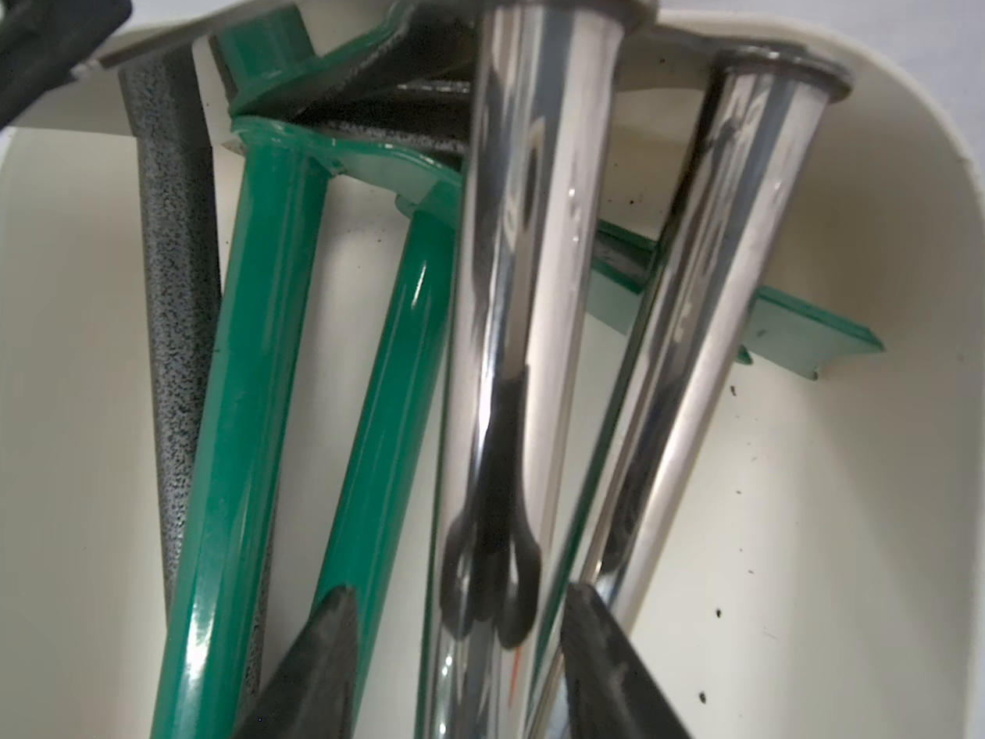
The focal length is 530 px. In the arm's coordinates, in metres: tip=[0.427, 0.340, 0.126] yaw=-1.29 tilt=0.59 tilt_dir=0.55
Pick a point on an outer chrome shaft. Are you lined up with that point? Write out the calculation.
Outer chrome shaft: pixel (770, 92)
Where the gripper would land: (469, 610)
Offset right in the picture ≈ 0.059 m
Offset up in the picture ≈ 0.092 m
Picture right, in the arm's axes = (cos(yaw), sin(yaw)) = (cos(-1.29), sin(-1.29)) = (0.277, -0.961)
Picture up, in the arm's axes = (-sin(yaw), cos(yaw)) = (0.961, 0.277)
Move = offset right · picture right + offset up · picture up = 0.059 · (0.277, -0.961) + 0.092 · (0.961, 0.277) = (0.105, -0.031) m
Target = tip + move = (0.427, 0.340) + (0.105, -0.031) = (0.532, 0.309) m
Distance to move = √(0.105² + (-0.031)²) = 0.109 m
Lined up (within 0.02 m)? 0.109 ≥ 0.02, so no
